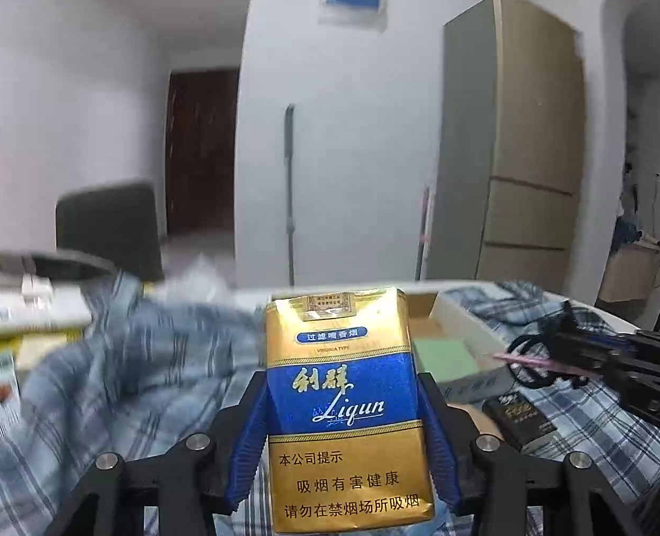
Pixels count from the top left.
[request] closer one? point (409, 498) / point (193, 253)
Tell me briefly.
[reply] The closer one is point (409, 498).
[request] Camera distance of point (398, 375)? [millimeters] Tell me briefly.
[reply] Point (398, 375) sits about 105 millimetres away.
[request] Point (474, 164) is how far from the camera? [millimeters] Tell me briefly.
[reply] Point (474, 164) sits about 1162 millimetres away.
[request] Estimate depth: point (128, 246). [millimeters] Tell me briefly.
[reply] 887 millimetres from the camera.
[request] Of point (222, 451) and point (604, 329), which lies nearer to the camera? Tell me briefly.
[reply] Point (222, 451), by the look of it.
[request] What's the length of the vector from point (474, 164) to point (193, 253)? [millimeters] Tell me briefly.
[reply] Roughly 2964 millimetres in a straight line.
